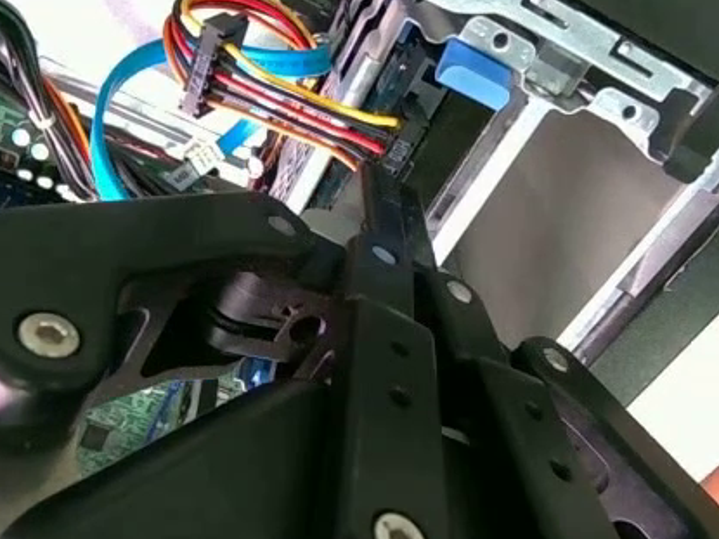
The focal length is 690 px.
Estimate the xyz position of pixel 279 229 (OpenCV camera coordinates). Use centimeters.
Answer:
(-1.3, -0.6, 11.1)

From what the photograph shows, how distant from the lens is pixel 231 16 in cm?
15.6

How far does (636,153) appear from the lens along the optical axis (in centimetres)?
21.2

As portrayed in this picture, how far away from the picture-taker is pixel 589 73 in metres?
0.159

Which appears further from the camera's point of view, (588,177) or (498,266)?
(498,266)

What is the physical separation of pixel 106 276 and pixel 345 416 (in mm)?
33

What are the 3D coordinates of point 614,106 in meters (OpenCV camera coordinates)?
(0.058, -0.037, 0.158)

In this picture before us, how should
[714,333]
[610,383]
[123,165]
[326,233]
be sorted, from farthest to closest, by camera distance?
[714,333]
[123,165]
[610,383]
[326,233]

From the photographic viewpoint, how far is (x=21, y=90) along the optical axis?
0.233m

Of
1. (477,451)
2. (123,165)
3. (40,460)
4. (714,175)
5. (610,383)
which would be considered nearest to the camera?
(40,460)

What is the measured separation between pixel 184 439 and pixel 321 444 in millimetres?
17

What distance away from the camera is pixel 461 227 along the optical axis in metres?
0.180

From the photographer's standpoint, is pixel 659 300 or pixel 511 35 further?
pixel 659 300

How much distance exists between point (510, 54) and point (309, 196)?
6.2cm

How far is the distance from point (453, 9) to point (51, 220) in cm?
8.9

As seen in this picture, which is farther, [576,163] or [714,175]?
[576,163]

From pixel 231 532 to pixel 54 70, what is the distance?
0.955 ft

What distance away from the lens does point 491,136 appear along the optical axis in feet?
0.553

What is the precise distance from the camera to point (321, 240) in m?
0.122

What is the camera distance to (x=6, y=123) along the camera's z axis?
0.976 feet

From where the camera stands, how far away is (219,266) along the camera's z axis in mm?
99

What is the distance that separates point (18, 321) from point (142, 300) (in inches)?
0.90

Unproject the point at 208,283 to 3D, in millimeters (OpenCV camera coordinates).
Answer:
(-23, 2, 103)
